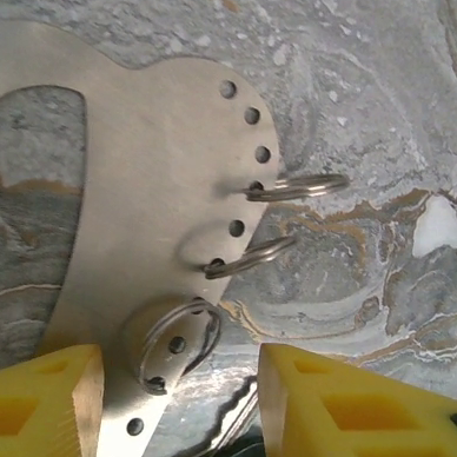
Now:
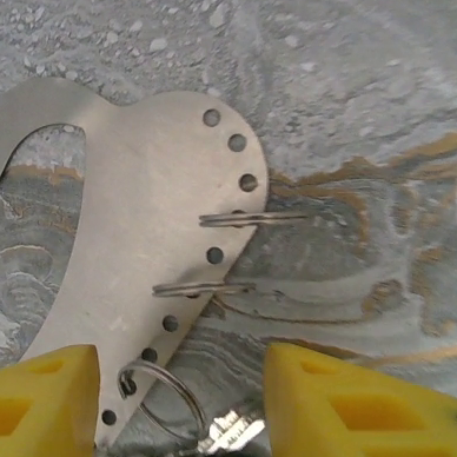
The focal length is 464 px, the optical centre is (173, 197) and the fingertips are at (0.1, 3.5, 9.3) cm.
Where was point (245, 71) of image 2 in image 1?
[297, 114]
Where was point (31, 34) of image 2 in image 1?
[69, 9]
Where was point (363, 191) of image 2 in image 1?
[365, 228]
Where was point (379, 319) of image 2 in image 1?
[363, 327]
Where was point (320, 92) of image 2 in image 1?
[348, 144]
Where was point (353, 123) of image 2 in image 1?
[365, 173]
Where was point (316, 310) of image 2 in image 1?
[326, 326]
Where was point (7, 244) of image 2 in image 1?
[8, 284]
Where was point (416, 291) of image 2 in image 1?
[386, 304]
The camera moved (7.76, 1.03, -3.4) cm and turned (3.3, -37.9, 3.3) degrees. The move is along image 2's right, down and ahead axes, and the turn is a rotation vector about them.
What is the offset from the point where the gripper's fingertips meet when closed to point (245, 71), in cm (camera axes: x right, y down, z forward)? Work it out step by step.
Same point in image 1: (297, 114)
Lens distortion: small
Without the rotation = (297, 114) rotated by (-3.3, 37.9, -3.3) degrees = (770, 79)
Parallax in x = 770 - 245 = 525 px
Pixels from centre = 770 - 173 = 597 px
Depth = (focal length * move right - pixels from centre * move ahead) / parallax = (464 * 7.76 - 597 * (-3.4)) / 525 = (3600.64 - (-2029.8)) / 525 = 5630.44 / 525 = 10.7 cm
Right of the camera = (x - centre x) * depth / focal length = (245 - 173) * 10.7 / 464 = 1.7 cm
Down from the camera = (y - centre y) * depth / focal length = (71 - 197) * 10.7 / 464 = -2.9 cm
Offset = (right, down, depth) - fingertips = (1.7, -2.9, 10.7) - (0.1, 3.5, 9.3) = (1.6, -6.4, 1.4) cm
Between the fingers? no
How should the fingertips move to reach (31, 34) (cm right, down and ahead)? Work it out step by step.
Same point in image 1: (69, 9)
Lens distortion: small
Without the rotation = (69, 9) rotated by (-3.3, 37.9, -3.3) degrees = (379, 25)
Parallax in x = 379 - 31 = 348 px
Pixels from centre = 379 - 173 = 206 px
Depth = (focal length * move right - pixels from centre * move ahead) / parallax = (464 * 7.76 - 206 * (-3.4)) / 348 = (3600.64 - (-700.4)) / 348 = 4301.04 / 348 = 12.4 cm
Right of the camera = (x - centre x) * depth / focal length = (31 - 173) * 12.4 / 464 = -3.8 cm
Down from the camera = (y - centre y) * depth / focal length = (34 - 197) * 12.4 / 464 = -4.4 cm
Offset = (right, down, depth) - fingertips = (-3.8, -4.4, 12.4) - (0.1, 3.5, 9.3) = (-3.9, -7.9, 3.1) cm
Between the fingers? no
